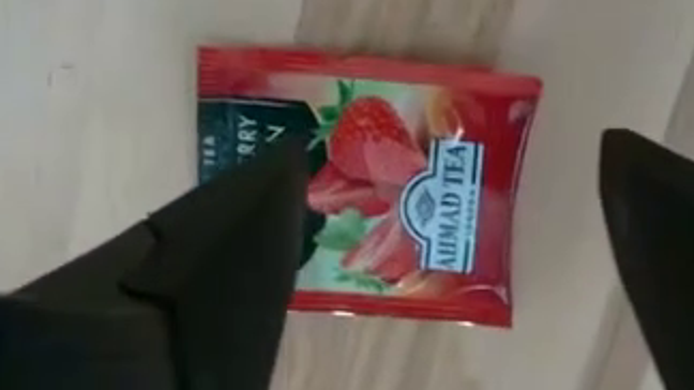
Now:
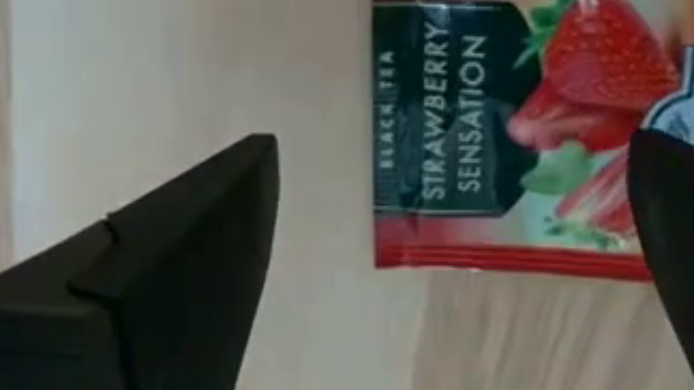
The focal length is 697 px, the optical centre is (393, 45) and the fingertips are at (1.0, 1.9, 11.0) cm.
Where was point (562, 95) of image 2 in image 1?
[342, 173]
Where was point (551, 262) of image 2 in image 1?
[341, 303]
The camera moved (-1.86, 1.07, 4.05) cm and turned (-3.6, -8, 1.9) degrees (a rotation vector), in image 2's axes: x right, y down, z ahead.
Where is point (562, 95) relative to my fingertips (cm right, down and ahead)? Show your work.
Match in image 1: (342, 173)
Lens distortion: small
Corrected for the turn = (342, 173) rotated by (3.6, 8, -1.9) degrees = (443, 128)
Disparity in x = 443 - 562 = -119 px
Pixels from centre = 443 - 393 = 50 px
Depth = (focal length · move right - pixels from centre · move ahead) / disparity = (697 · (-1.86) - 50 · 4.05) / (-119) = (-1296.42 - 202.5) / (-119) = -1498.92 / (-119) = 12.6 cm
Right of the camera = (x - centre x) · depth / focal length = (562 - 393) · 12.6 / 697 = 3.1 cm
Down from the camera = (y - centre y) · depth / focal length = (95 - 45) · 12.6 / 697 = 0.9 cm
Offset = (right, down, depth) - fingertips = (3.1, 0.9, 12.6) - (1.0, 1.9, 11.0) = (2.1, -1.0, 1.6) cm
Is that point where the fingertips would close? no
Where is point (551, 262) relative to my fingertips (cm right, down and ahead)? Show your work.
Match in image 1: (341, 303)
Lens distortion: small
Corrected for the turn = (341, 303) rotated by (3.6, 8, -1.9) degrees = (446, 254)
Disparity in x = 446 - 551 = -105 px
Pixels from centre = 446 - 393 = 53 px
Depth = (focal length · move right - pixels from centre · move ahead) / disparity = (697 · (-1.86) - 53 · 4.05) / (-105) = (-1296.42 - 214.65) / (-105) = -1511.07 / (-105) = 14.4 cm
Right of the camera = (x - centre x) · depth / focal length = (551 - 393) · 14.4 / 697 = 3.3 cm
Down from the camera = (y - centre y) · depth / focal length = (262 - 45) · 14.4 / 697 = 4.5 cm
Offset = (right, down, depth) - fingertips = (3.3, 4.5, 14.4) - (1.0, 1.9, 11.0) = (2.3, 2.6, 3.4) cm
Is that point where the fingertips would close? no
